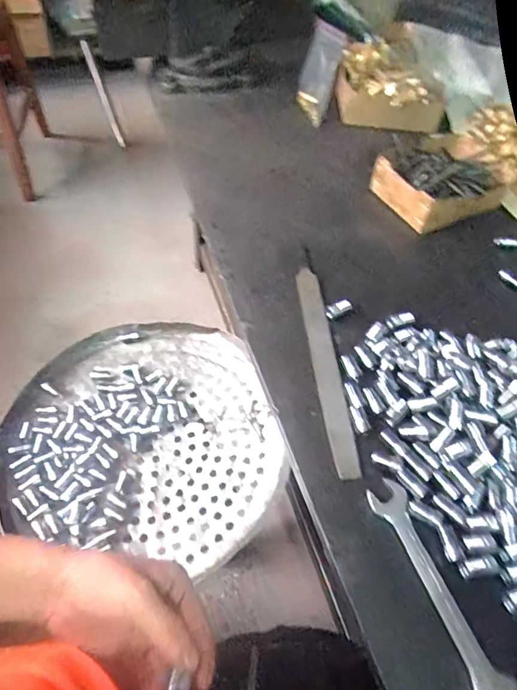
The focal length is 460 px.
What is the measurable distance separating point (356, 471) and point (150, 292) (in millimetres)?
1094

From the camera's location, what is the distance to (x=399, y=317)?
0.523 meters

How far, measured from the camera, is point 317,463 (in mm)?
431

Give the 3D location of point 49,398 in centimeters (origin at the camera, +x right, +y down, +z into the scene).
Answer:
(-30.6, 7.9, 67.7)

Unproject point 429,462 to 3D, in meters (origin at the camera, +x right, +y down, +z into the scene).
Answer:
(0.153, 0.106, 0.414)

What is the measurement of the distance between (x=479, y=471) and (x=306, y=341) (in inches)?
8.02

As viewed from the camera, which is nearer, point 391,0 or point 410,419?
point 410,419

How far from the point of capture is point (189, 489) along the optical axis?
24.16 inches

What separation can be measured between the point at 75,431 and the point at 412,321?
0.472m

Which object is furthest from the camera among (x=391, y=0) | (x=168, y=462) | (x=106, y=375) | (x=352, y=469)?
(x=391, y=0)

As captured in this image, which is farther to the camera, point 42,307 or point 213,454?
point 42,307

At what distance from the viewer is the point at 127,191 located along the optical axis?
4.824 ft

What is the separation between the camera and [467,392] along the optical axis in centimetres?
43.1

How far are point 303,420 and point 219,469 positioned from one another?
0.708ft

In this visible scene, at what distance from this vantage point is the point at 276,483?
58.5 cm

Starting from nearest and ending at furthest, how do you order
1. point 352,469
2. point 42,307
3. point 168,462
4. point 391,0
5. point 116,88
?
point 352,469 → point 168,462 → point 391,0 → point 42,307 → point 116,88

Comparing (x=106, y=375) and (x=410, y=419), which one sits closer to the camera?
(x=410, y=419)

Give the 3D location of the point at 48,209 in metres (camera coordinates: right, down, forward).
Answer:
(-0.682, -0.441, 1.501)

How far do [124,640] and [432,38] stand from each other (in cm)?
114.2

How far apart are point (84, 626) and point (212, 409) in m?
0.380

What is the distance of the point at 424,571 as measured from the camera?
369mm

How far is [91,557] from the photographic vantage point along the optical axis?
1.018ft

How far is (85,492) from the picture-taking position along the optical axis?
59.7 cm
